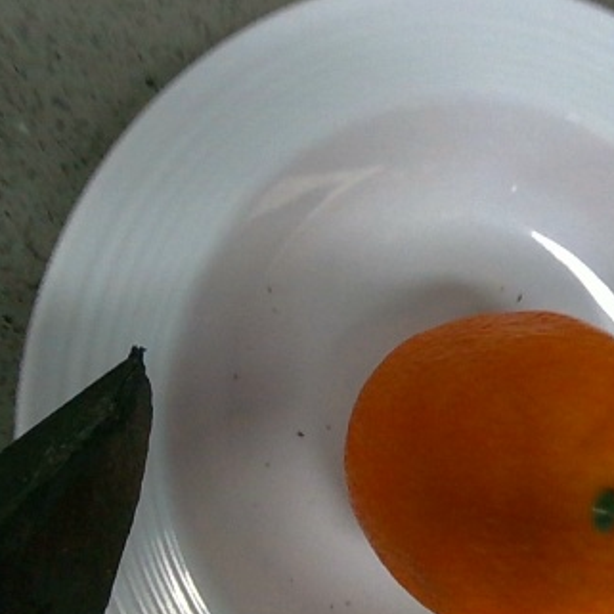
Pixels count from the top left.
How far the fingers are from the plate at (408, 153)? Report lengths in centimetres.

10.9

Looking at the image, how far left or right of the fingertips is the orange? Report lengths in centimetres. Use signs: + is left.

-1.2

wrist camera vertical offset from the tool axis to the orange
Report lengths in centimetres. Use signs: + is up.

-3.4

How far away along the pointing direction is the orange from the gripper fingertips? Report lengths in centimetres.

2.2

